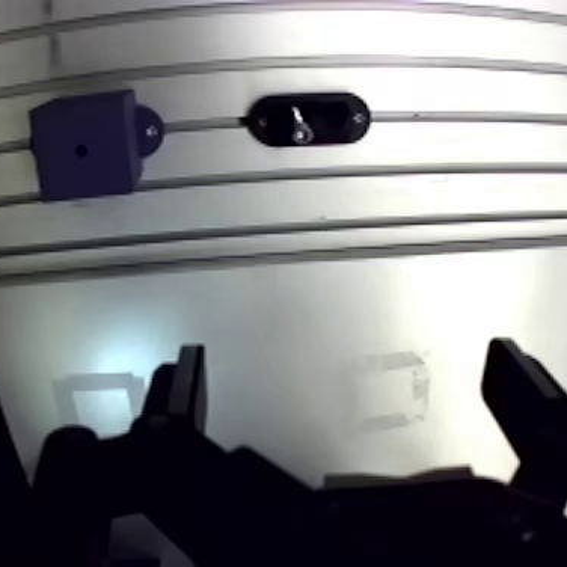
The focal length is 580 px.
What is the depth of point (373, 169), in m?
0.511
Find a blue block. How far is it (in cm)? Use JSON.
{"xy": [85, 142], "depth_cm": 41.5}
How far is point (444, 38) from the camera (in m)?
0.456
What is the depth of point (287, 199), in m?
0.516
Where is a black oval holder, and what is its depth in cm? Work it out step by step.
Position in the image: (308, 118)
Endpoints: (243, 122), (369, 117)
Apparent span = sqrt((369 - 243)^2 + (122 - 117)^2) = 126 px
Real span: about 10.8 cm
Distance = focal length * real span / apparent span = 580 * 10.8 / 126 = 49.7 cm
